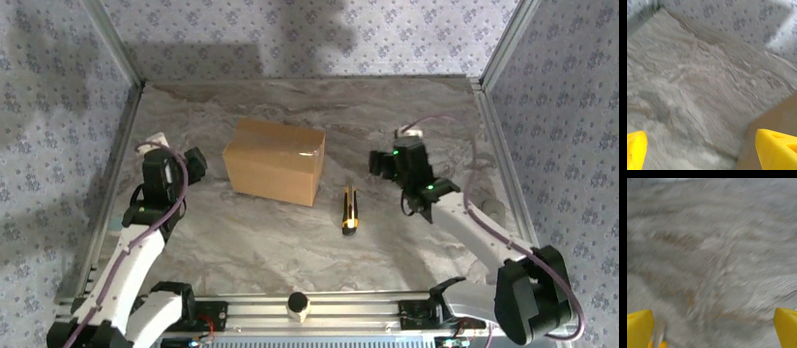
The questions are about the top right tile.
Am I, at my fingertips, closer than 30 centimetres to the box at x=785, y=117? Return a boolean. True
